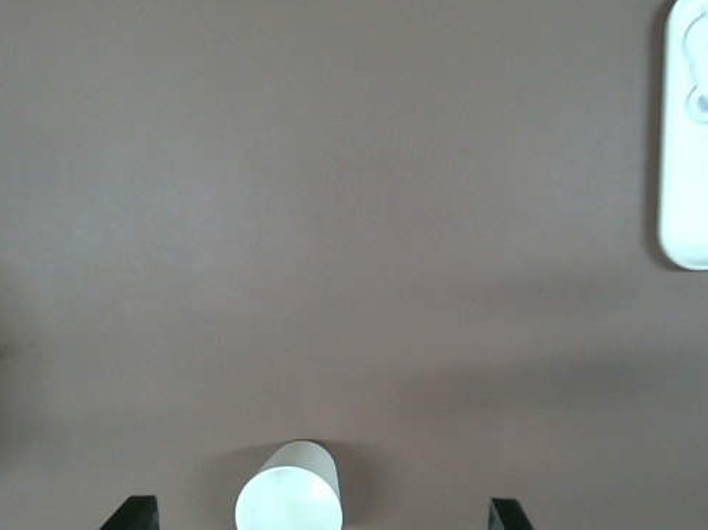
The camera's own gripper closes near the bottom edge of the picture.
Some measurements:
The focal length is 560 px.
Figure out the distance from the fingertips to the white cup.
roughly 254 millimetres

